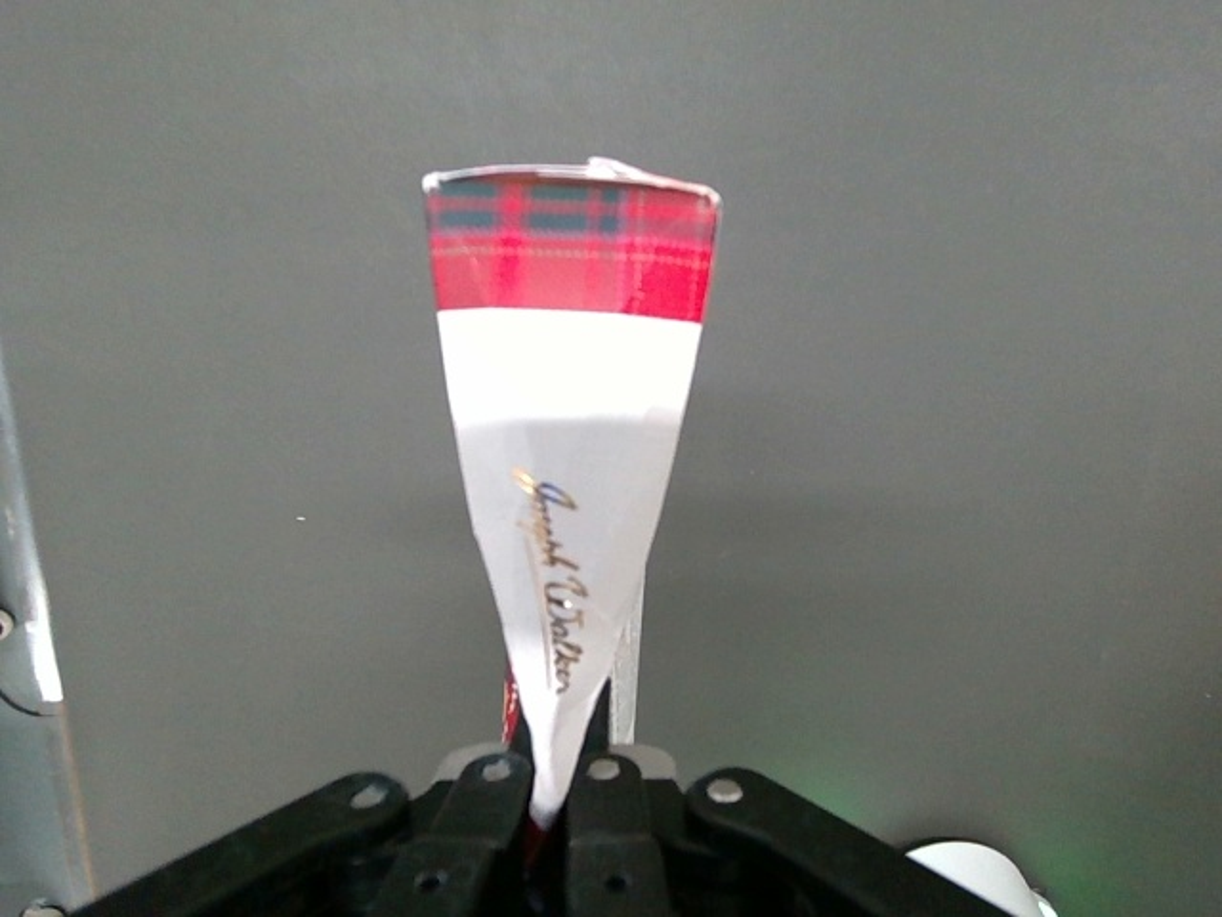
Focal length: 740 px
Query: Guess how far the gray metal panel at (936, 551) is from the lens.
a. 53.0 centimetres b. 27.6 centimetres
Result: a
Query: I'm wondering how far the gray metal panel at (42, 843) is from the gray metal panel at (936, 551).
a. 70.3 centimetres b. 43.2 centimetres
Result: a
